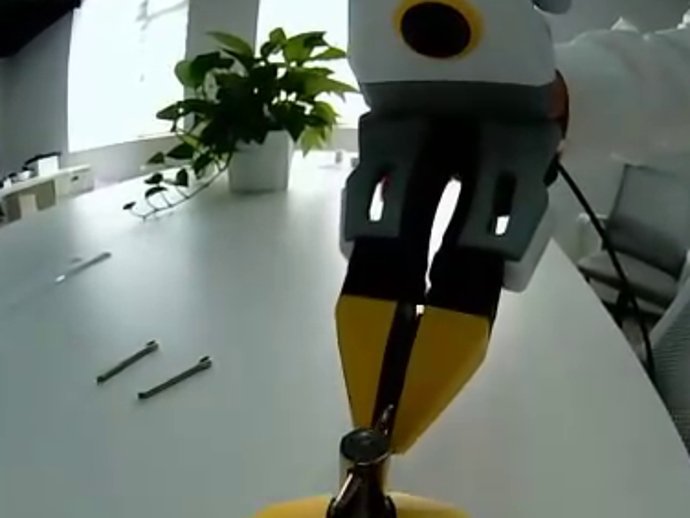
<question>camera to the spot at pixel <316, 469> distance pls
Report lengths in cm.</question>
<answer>15.4 cm</answer>
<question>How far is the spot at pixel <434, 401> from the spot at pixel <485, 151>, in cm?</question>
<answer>9.2 cm</answer>
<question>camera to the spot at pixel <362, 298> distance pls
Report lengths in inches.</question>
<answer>5.0 in</answer>
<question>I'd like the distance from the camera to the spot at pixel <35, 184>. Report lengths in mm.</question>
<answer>2433 mm</answer>
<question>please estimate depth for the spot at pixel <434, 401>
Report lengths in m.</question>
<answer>0.106 m</answer>
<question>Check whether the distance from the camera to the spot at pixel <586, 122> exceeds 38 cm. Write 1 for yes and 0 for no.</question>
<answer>0</answer>
